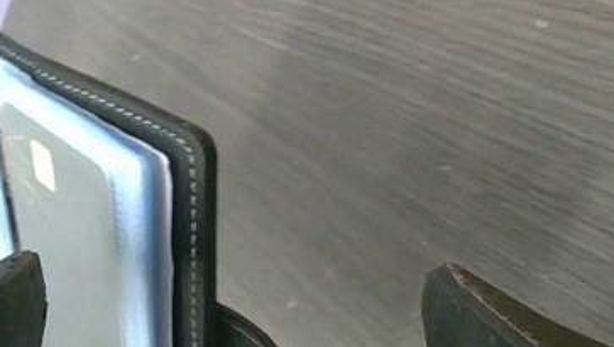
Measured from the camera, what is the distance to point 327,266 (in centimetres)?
27.7

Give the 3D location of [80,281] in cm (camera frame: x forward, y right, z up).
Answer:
(16.8, -5.4, -2.6)

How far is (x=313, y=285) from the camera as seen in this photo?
281 millimetres

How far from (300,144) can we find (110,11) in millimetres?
221

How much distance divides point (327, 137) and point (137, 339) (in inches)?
5.85

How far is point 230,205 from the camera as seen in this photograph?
32.9cm

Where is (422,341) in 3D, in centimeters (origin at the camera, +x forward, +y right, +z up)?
(23.9, 3.7, -5.4)

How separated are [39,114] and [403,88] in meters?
0.14

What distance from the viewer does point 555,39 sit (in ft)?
0.73

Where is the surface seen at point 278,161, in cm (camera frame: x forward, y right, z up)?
(31.0, -1.3, 0.5)

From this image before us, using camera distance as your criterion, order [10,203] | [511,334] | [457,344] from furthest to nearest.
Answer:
[10,203] → [457,344] → [511,334]

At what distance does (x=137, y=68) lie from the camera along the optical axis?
1.377ft

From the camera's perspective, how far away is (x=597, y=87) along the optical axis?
211 mm

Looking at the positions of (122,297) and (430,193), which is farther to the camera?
(430,193)

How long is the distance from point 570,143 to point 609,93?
1.7 centimetres

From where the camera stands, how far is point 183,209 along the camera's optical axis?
14.0 cm

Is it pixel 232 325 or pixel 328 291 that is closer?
pixel 232 325

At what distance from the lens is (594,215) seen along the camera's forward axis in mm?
205

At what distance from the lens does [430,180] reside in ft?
0.81

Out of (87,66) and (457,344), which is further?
(87,66)

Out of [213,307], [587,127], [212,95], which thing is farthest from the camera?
[212,95]

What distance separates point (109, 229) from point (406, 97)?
14.1cm

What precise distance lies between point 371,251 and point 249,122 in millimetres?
97
